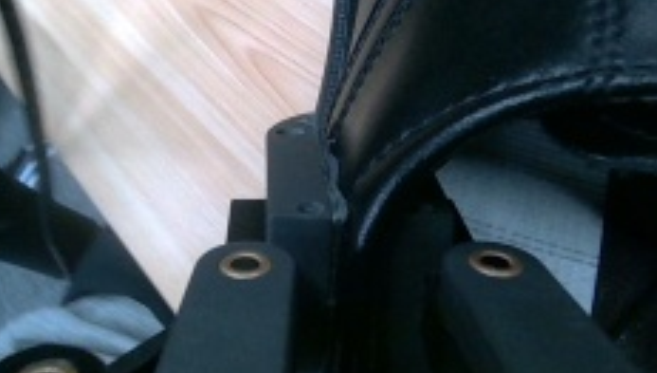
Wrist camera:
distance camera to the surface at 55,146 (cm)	38.0
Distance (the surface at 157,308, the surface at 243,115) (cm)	11.4
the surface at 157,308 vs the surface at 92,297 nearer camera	surface at 157,308
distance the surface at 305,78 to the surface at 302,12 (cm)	3.6
